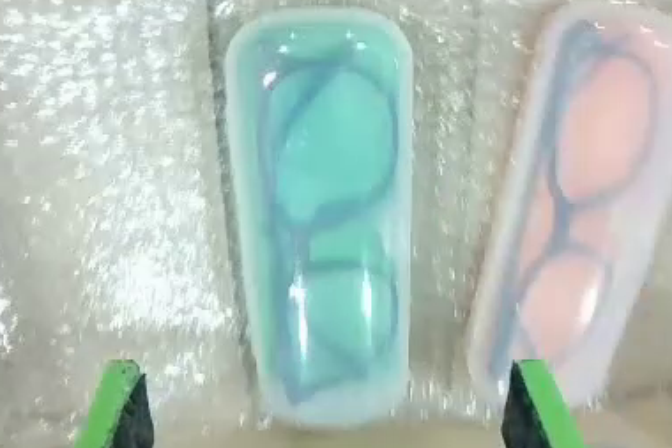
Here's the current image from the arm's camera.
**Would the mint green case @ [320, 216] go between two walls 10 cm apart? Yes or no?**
Yes.

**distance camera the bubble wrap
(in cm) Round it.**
22 cm.

